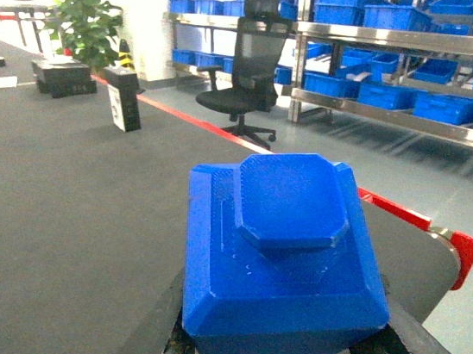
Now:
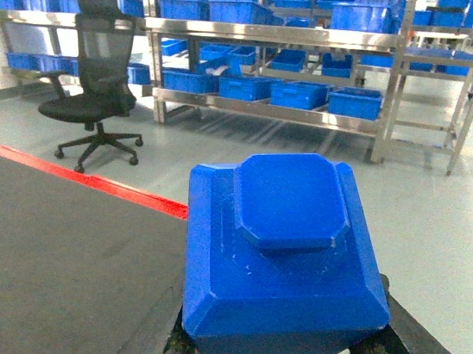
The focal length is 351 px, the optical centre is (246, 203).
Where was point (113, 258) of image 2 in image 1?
hidden
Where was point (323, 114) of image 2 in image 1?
[469, 131]
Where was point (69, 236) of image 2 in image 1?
hidden
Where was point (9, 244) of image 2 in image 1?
hidden
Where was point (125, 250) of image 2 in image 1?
hidden
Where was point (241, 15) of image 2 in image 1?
[398, 21]
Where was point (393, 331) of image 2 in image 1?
on the gripper
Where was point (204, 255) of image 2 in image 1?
on the gripper
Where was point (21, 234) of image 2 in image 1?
hidden
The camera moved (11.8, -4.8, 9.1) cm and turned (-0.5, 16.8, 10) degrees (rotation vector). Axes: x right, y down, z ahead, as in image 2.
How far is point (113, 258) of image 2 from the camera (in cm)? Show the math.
In image 1: hidden, so can't triangulate
Depth: about 43.1 cm
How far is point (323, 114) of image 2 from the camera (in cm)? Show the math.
In image 1: (469, 131)
Lens distortion: small
Without the rotation = (469, 131) rotated by (0.5, -16.8, -10) degrees = (331, 112)
Shift in x = 331 - 323 = 8 px, too small to triangulate
Depth: about 257.7 cm
